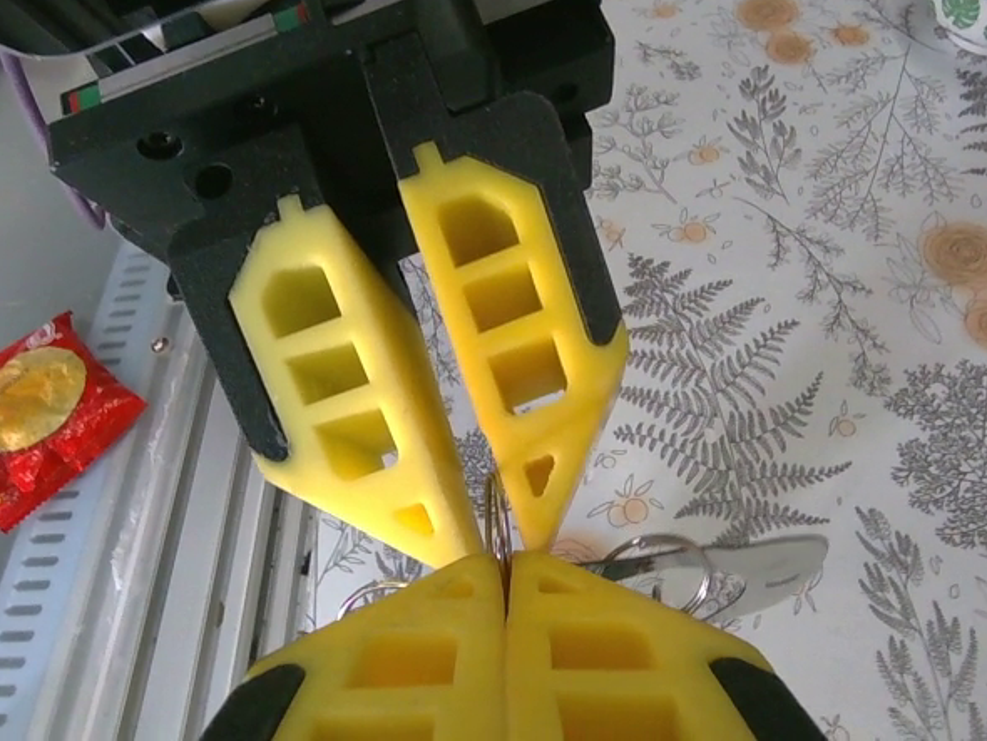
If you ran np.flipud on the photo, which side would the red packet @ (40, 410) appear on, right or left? left
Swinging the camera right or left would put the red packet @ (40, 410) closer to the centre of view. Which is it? left
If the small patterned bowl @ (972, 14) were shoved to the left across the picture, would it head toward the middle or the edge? the middle
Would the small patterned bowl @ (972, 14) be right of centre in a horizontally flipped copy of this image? no
